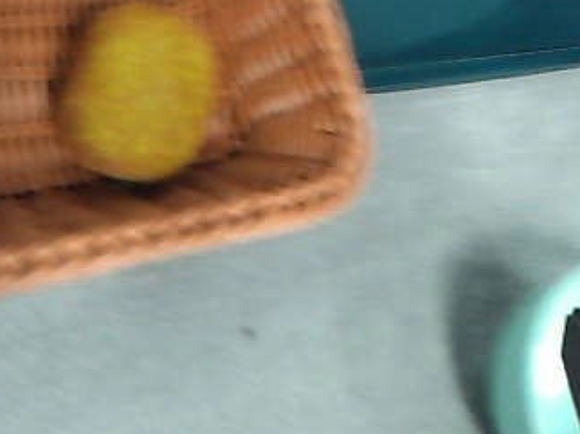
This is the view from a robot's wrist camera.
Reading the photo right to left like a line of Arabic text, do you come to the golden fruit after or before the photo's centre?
after
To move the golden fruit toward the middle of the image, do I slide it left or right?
right
